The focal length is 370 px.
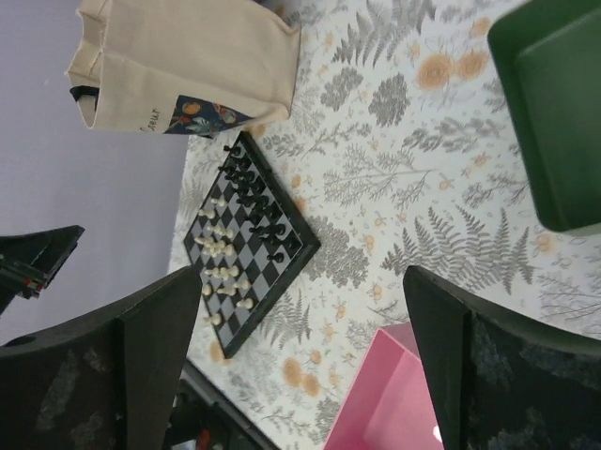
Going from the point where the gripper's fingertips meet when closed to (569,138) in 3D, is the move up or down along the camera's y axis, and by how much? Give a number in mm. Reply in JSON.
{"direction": "up", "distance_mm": 95}

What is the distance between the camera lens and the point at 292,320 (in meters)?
0.529

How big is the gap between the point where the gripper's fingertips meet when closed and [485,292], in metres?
0.259

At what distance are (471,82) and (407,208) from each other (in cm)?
14.3

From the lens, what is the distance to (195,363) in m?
0.727

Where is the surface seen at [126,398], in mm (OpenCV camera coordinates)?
(-44, 42, 89)

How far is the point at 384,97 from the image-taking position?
444mm

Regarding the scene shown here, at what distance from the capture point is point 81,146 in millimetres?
745

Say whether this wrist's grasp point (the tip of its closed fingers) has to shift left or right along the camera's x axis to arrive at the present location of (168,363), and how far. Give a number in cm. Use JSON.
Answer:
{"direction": "left", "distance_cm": 4.1}

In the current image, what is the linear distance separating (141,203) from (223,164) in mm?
289

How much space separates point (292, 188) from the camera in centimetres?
55.4

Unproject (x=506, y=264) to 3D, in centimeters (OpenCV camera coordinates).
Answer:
(18.2, 3.2, 32.9)

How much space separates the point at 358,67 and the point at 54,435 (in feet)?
1.627

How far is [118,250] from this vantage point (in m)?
0.831

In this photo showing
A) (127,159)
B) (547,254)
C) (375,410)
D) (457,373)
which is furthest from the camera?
(127,159)

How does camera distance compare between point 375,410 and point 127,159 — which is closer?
point 375,410

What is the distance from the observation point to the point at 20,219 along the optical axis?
0.700 m

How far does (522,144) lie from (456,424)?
0.245 meters

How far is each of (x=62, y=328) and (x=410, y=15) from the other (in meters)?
0.474

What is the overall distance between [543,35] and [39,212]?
84.5 centimetres

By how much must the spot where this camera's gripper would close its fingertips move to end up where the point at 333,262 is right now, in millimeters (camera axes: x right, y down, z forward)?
(40, 24, 333)

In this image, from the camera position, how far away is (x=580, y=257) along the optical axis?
0.949 feet

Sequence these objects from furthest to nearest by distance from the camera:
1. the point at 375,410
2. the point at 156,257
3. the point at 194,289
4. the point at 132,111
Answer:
1. the point at 156,257
2. the point at 132,111
3. the point at 375,410
4. the point at 194,289

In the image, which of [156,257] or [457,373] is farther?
[156,257]

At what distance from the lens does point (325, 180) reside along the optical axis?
50.5 cm

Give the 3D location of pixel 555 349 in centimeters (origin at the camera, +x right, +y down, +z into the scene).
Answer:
(4.4, 2.1, 6.4)

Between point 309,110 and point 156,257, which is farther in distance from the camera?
point 156,257
